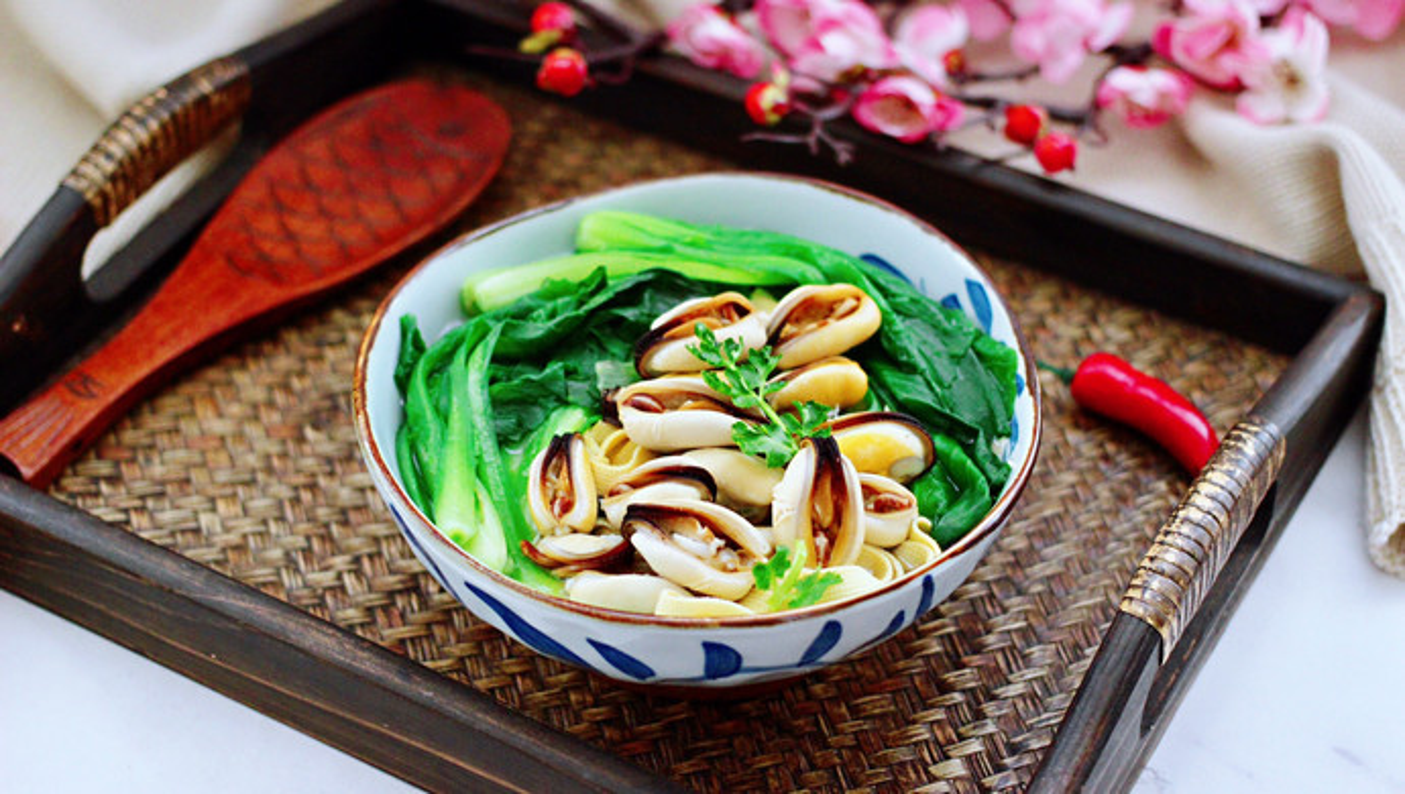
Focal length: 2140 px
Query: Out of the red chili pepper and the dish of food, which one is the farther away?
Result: The red chili pepper
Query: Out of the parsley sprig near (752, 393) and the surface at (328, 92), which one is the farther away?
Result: The surface at (328, 92)
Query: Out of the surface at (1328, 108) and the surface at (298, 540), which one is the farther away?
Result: The surface at (1328, 108)
